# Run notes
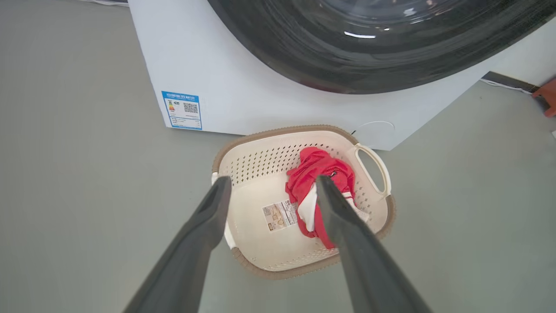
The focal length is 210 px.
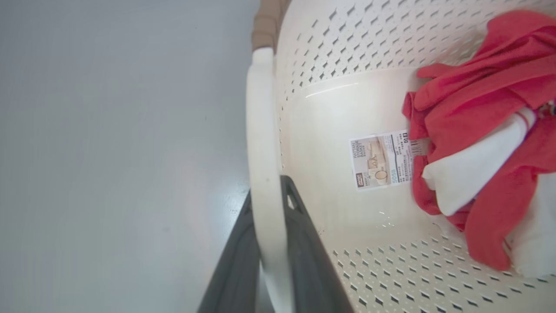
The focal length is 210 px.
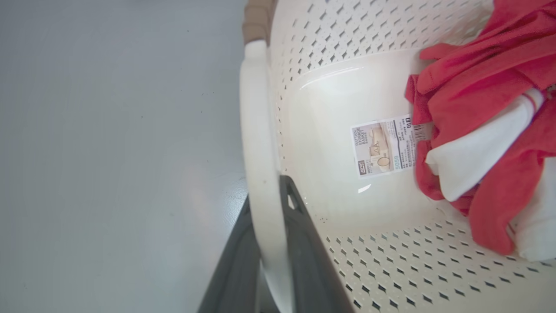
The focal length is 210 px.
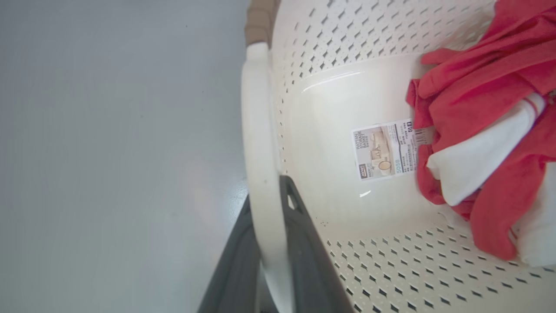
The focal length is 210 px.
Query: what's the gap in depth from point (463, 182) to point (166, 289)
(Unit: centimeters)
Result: Looks like 3.2 cm.
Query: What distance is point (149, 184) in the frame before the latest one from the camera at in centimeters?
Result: Approximately 20.3 cm.
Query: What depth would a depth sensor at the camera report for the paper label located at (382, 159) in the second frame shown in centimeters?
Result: Looks like 22.5 cm.
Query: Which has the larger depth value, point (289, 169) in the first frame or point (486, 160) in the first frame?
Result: That would be point (486, 160) in the first frame.
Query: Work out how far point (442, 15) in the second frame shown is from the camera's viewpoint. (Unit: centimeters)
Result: It's about 14.7 cm away.
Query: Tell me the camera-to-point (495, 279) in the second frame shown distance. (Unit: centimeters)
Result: Its depth is about 15.5 cm.
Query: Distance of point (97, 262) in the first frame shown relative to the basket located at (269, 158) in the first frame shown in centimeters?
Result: 35.2 cm
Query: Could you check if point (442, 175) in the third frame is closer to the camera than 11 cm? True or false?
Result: false
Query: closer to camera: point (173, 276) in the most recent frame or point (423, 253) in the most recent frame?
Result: It looks like point (423, 253) in the most recent frame is nearer.
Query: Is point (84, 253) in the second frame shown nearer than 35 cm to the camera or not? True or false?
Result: true
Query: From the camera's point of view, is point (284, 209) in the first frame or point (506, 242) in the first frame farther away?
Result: Point (506, 242) in the first frame is more distant.
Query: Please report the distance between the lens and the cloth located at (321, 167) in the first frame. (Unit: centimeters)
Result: 40.4 cm, roughly.
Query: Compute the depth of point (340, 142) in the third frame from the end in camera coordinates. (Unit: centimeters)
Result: Roughly 22.1 cm.
